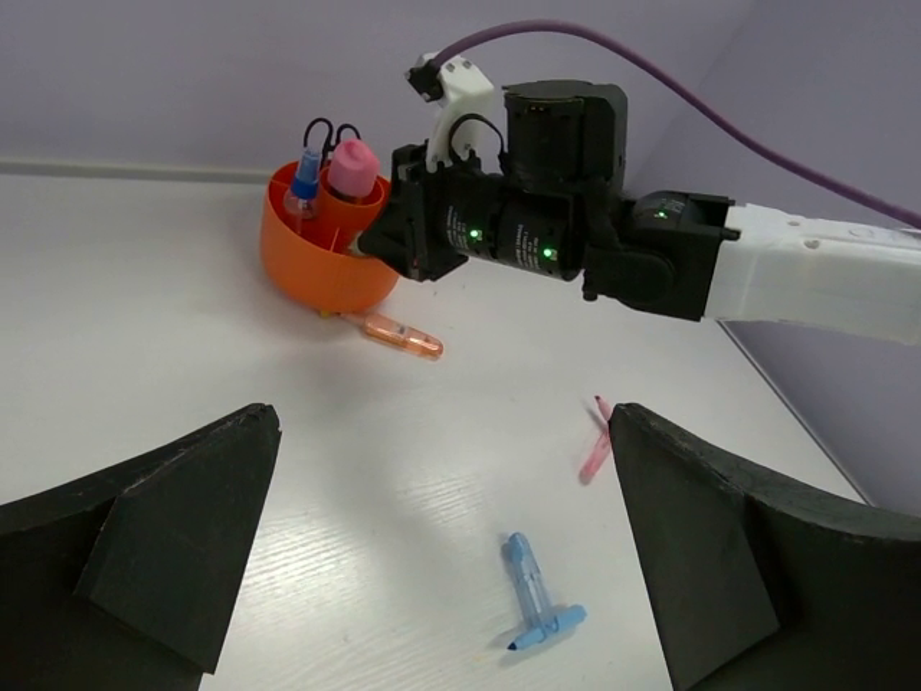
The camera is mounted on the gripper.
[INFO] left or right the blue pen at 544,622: right
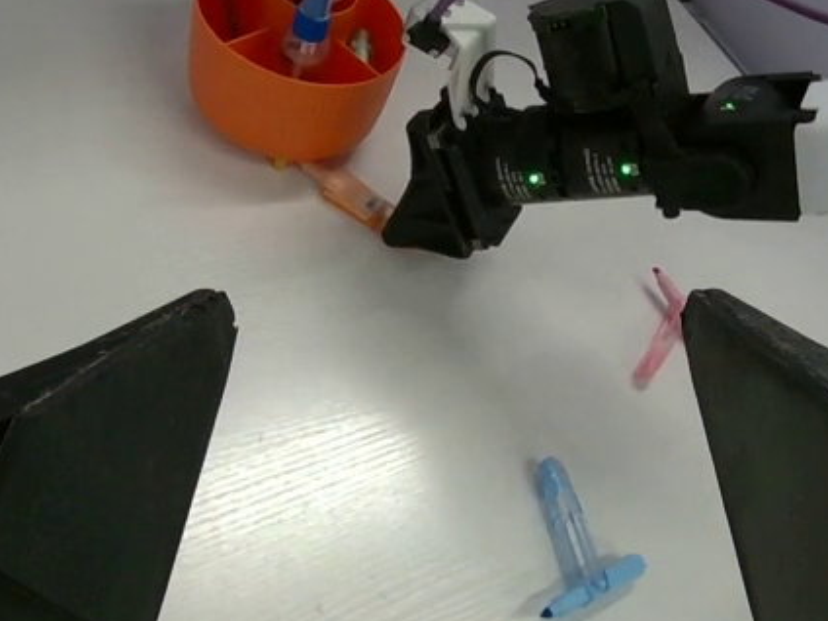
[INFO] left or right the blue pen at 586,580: right
